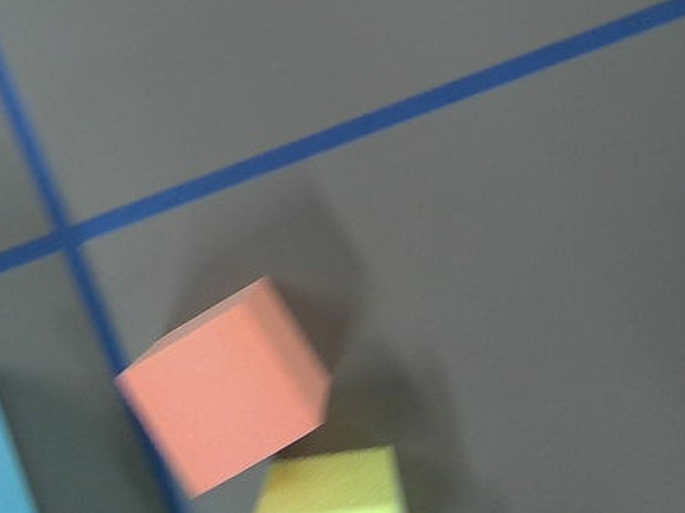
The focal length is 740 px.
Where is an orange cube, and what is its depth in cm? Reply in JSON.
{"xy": [229, 388], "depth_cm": 30.2}
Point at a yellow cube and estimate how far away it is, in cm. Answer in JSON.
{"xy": [335, 494], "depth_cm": 31.9}
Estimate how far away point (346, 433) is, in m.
0.354
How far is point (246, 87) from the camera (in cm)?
35.3
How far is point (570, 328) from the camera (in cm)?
34.4
